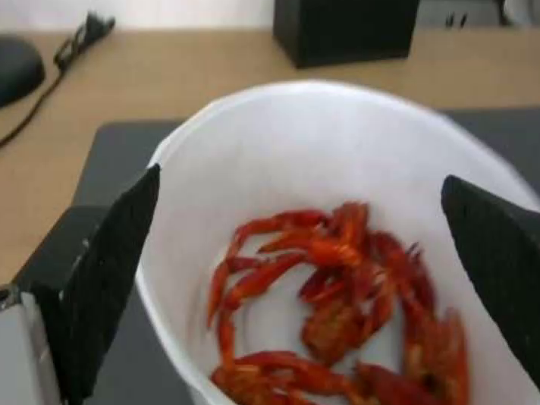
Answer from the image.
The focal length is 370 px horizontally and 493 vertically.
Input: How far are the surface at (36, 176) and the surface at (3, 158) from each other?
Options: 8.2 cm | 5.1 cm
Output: 5.1 cm
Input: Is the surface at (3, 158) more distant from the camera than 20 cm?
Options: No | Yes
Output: Yes
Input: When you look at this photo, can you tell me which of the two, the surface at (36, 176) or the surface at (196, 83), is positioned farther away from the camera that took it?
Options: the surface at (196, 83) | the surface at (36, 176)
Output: the surface at (196, 83)
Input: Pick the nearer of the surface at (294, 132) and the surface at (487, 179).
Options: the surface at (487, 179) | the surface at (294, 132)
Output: the surface at (487, 179)
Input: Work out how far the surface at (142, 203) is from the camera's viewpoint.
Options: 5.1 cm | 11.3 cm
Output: 11.3 cm
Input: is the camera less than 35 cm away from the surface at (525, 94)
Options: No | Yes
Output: No
